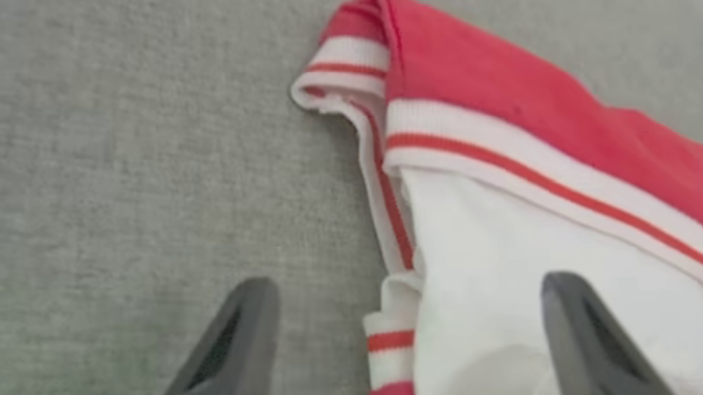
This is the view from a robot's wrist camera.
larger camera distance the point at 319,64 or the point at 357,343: The point at 319,64
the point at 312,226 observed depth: 0.157 meters
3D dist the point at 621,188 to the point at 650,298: 0.030 meters
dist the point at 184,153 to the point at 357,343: 0.057 meters
